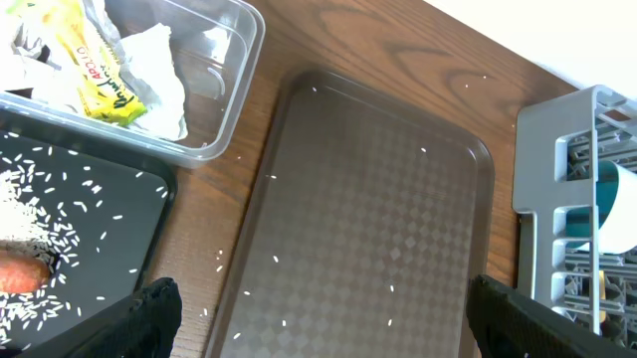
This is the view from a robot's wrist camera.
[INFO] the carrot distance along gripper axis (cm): 10.8
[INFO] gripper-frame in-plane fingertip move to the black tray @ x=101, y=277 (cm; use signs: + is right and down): (-18.2, 11.8)
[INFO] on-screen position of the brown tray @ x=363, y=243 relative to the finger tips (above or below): above
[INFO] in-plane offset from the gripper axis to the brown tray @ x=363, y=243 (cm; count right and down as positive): (4.7, 14.8)
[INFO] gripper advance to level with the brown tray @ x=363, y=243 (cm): 21.9
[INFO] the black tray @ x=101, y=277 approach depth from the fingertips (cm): 13.2
